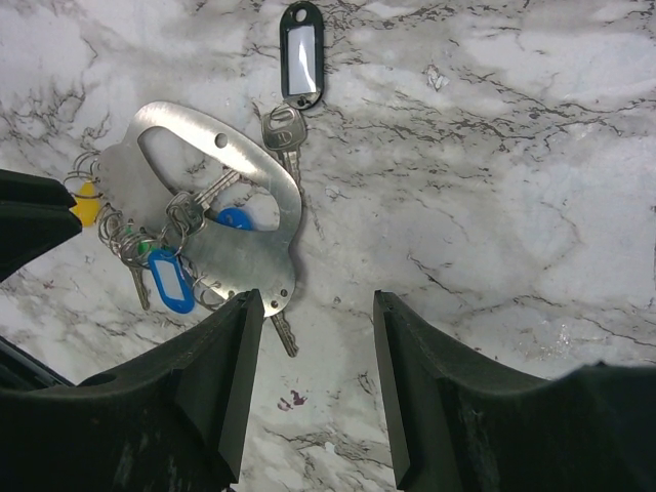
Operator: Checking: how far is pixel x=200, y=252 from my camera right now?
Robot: About 9.0 in from the camera.
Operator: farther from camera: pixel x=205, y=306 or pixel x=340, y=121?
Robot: Pixel x=205, y=306 is farther.
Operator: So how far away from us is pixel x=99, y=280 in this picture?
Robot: The depth is 11.2 in.
